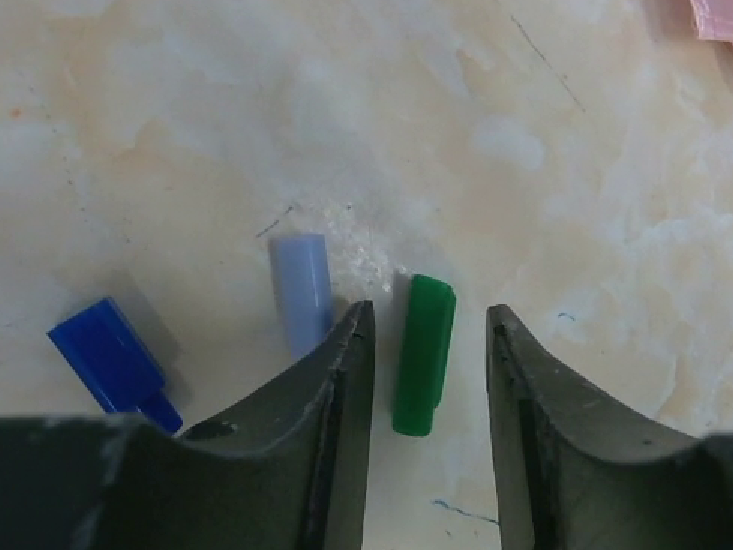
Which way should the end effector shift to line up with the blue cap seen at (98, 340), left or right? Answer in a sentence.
In the photo, the blue cap seen at (98, 340) is found to the left of the gripper.

